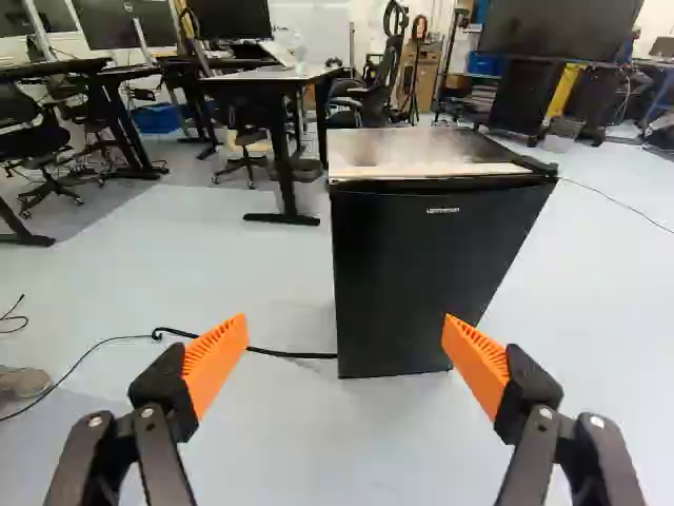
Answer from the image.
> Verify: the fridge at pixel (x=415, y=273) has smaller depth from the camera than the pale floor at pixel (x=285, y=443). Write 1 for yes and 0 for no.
1
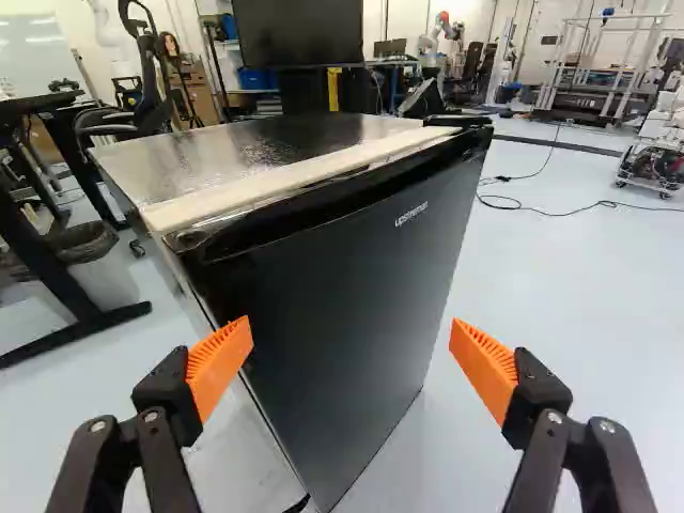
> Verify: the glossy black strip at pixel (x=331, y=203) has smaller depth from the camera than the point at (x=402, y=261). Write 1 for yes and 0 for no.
1
